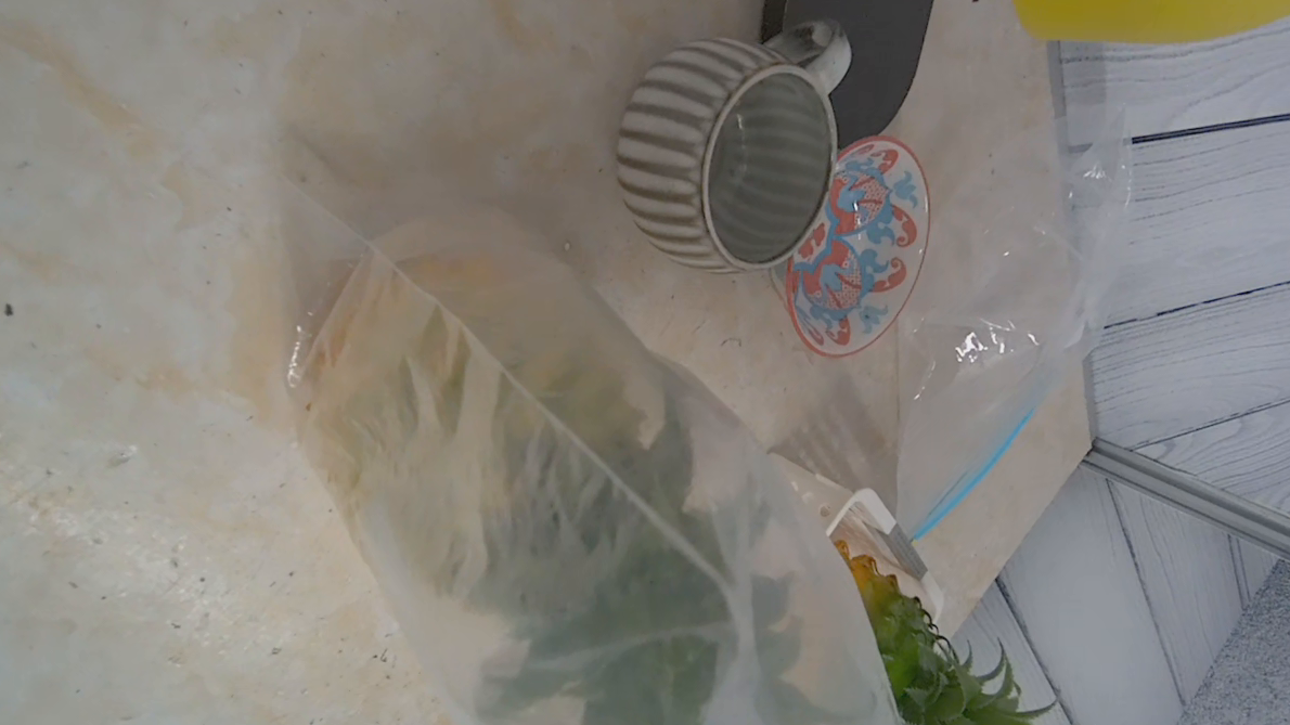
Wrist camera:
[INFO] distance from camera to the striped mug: 30.6 cm
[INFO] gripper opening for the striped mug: 10.6 cm
